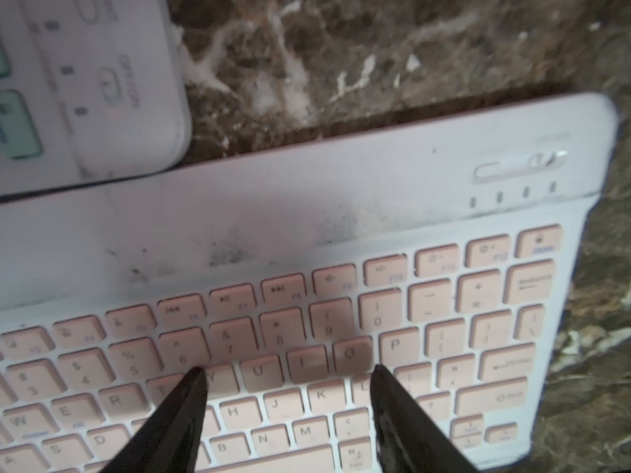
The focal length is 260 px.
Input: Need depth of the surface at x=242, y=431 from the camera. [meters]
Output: About 0.106 m from the camera.
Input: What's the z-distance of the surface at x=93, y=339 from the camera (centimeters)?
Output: Estimated at 8.2 cm.
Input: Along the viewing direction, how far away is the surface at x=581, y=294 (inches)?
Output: Roughly 4.5 in from the viewpoint.
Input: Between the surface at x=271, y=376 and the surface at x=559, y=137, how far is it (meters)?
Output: They're about 0.116 m apart.
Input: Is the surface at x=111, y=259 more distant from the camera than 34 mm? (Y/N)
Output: Y
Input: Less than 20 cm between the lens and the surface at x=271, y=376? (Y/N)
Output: Y
